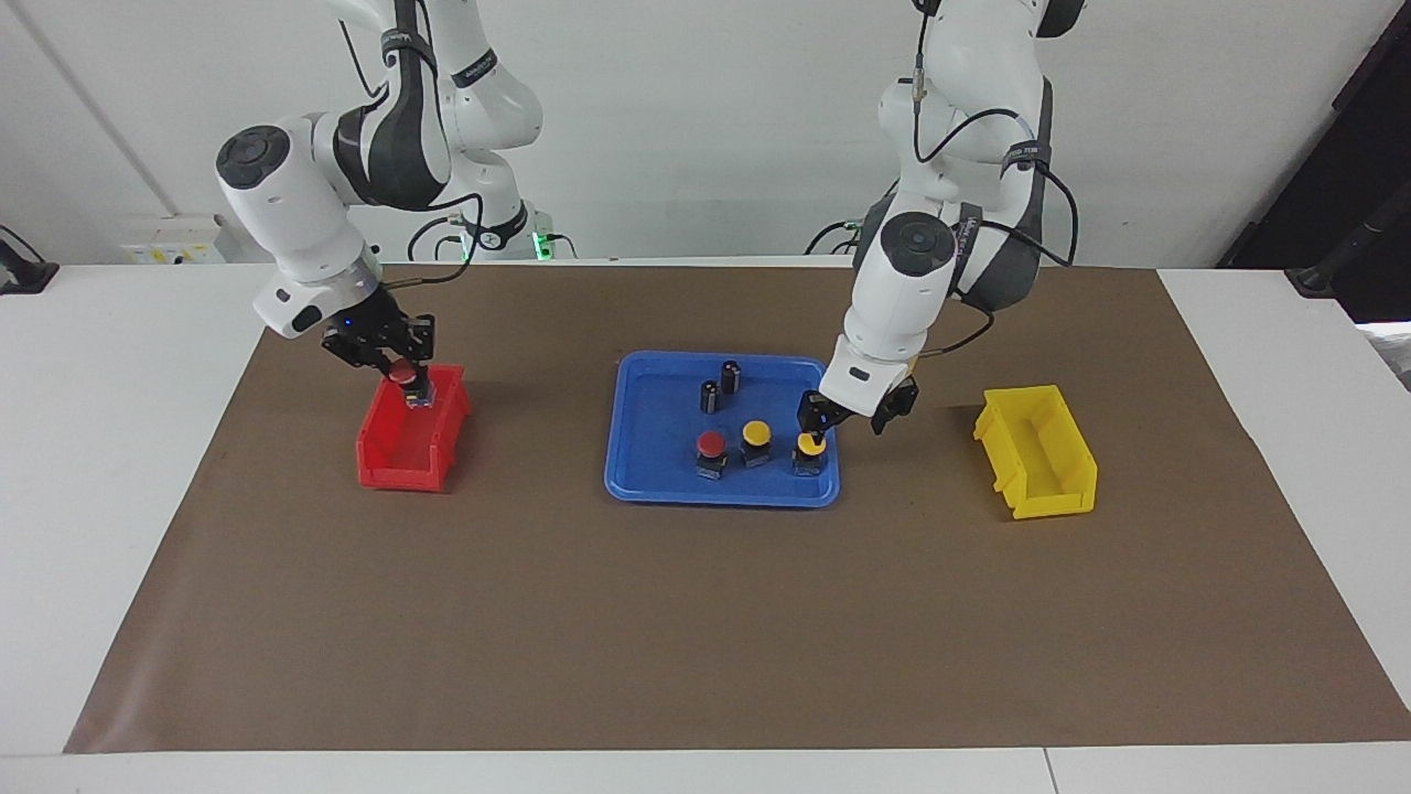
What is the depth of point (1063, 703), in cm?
81.8
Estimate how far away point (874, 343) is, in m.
0.692
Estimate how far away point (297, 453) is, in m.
0.998
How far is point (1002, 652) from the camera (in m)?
0.850
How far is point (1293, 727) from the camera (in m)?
0.812
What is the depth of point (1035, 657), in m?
0.847
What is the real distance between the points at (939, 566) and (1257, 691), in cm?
39.6
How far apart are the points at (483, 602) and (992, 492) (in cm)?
72.1
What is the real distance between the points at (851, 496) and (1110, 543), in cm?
36.1
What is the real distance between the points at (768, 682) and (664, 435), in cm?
38.0
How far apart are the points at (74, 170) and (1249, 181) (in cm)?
316.2
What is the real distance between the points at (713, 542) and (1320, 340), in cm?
113.3
